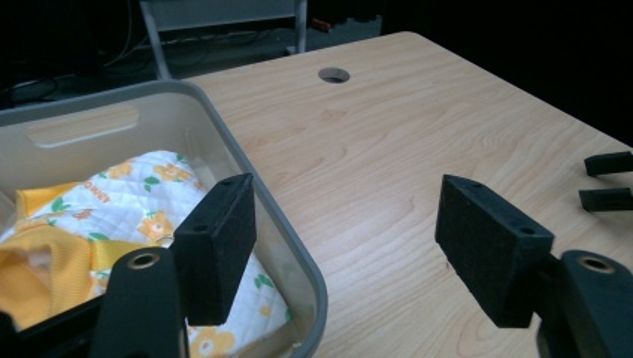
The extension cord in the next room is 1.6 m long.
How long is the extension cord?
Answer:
1.6 m
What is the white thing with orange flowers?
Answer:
It is a piece of patterned fabric.
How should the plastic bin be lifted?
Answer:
By its rim or handle slot.
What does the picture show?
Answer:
Black gripper fingers reach over a light wooden table with a hole near its far edge, beside a grey bin holding yellow and flower-patterned cloth.
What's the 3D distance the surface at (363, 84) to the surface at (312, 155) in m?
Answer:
Looks like 0.181 meters.
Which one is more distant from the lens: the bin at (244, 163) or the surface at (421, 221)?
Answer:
The surface at (421, 221).
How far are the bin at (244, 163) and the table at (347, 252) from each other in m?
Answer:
Roughly 0.123 meters.
